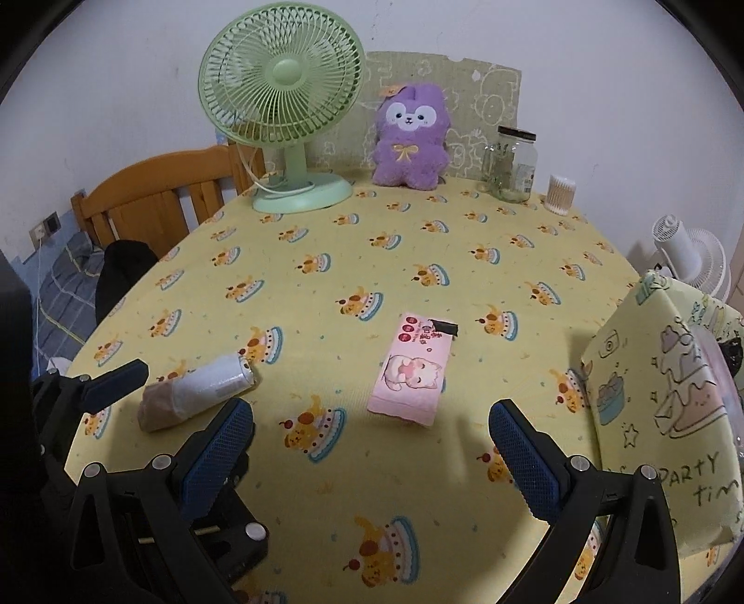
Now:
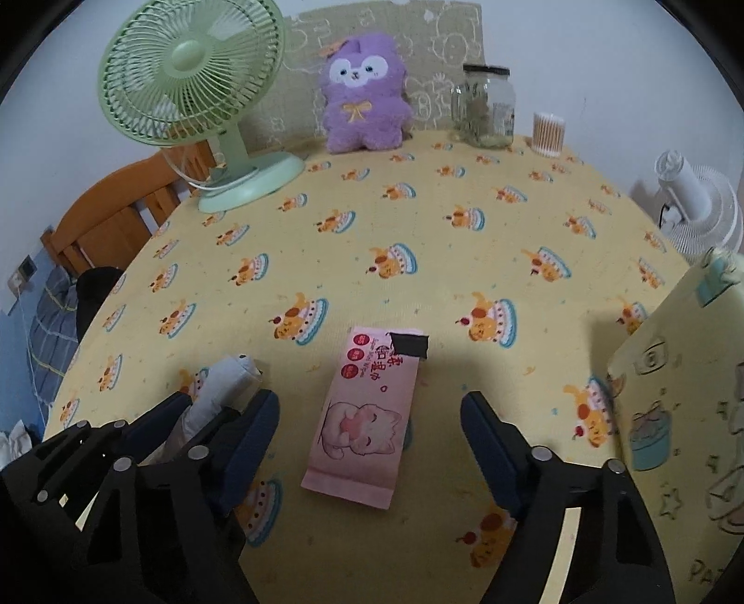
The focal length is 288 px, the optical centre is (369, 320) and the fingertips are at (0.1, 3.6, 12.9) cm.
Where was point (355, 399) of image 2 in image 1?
[409, 354]
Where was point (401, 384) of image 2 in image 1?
[441, 348]
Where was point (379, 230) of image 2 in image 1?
[420, 252]
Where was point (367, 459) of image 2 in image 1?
[417, 391]
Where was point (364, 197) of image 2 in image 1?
[407, 226]
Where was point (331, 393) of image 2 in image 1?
[392, 349]
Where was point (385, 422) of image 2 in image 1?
[431, 369]
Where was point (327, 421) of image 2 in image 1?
[388, 366]
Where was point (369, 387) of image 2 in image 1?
[419, 348]
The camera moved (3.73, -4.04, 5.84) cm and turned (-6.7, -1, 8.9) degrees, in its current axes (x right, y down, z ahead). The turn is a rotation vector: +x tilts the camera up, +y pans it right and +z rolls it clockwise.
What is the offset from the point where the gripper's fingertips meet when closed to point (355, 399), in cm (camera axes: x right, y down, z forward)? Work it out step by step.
Same point in image 1: (409, 354)
Lens distortion: small
Without the rotation = (409, 354) rotated by (6.7, 1, -8.9) degrees = (416, 313)
Parallax in y = 313 - 399 = -86 px
Pixels from centre = 313 - 320 = -7 px
Depth = (focal length × move down - pixels from centre × move ahead) / parallax = (288 × (-4.04) - (-7) × 5.84) / (-86) = (-1163.52 - (-40.88)) / (-86) = -1122.64 / (-86) = 13.1 cm
Right of the camera ≈ -0.7 cm
Down from the camera ≈ 3.7 cm
From the fingertips = (right, down, depth) - fingertips = (-0.7, 3.7, 13.1) - (0.1, 3.6, 12.9) = (-0.8, 0.1, 0.2) cm
Would the fingertips close on that exact spot? yes
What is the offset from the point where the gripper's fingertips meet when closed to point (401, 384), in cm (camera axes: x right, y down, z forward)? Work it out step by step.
Same point in image 1: (441, 348)
Lens distortion: small
Without the rotation = (441, 348) rotated by (6.7, 1, -8.9) degrees = (447, 303)
Parallax in y = 303 - 384 = -81 px
Pixels from centre = 303 - 320 = -17 px
Depth = (focal length × move down - pixels from centre × move ahead) / parallax = (288 × (-4.04) - (-17) × 5.84) / (-81) = (-1163.52 - (-99.28)) / (-81) = -1064.24 / (-81) = 13.1 cm
Right of the camera = (x - centre x) × depth / focal length = (401 - 369) × 13.1 / 288 = 1.5 cm
Down from the camera = (y - centre y) × depth / focal length = (384 - 320) × 13.1 / 288 = 2.9 cm
From the fingertips = (right, down, depth) - fingertips = (1.5, 2.9, 13.1) - (0.1, 3.6, 12.9) = (1.4, -0.7, 0.2) cm
Would the fingertips close on that exact spot? yes
